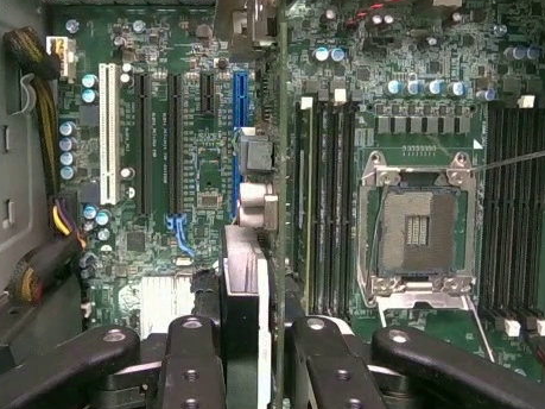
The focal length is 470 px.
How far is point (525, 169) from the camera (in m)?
0.299
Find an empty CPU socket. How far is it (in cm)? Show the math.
Location: (417, 230)
Opposite edges: (418, 188), (418, 276)
Apparent size = 276 - 188 = 88 px
Real size ≈ 5.8 cm
Depth = focal length · real size / apparent size = 470 · 5.8 / 88 = 31.0 cm
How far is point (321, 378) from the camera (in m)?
0.086
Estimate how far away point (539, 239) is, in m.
0.301
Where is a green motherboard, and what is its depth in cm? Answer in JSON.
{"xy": [195, 253], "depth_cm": 30.1}
